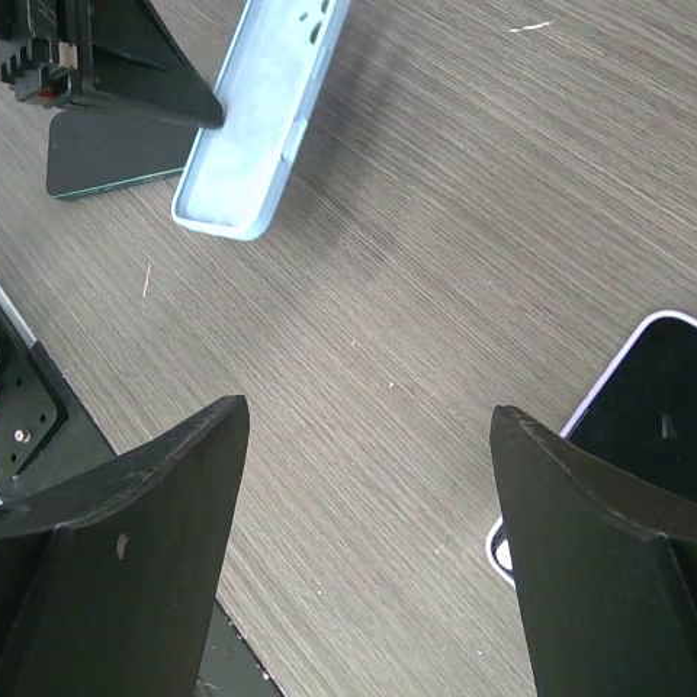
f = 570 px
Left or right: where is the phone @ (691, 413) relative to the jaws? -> right
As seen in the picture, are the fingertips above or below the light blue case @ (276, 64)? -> below
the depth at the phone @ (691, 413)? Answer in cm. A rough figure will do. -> 25
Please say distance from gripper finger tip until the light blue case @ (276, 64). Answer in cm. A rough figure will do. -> 24
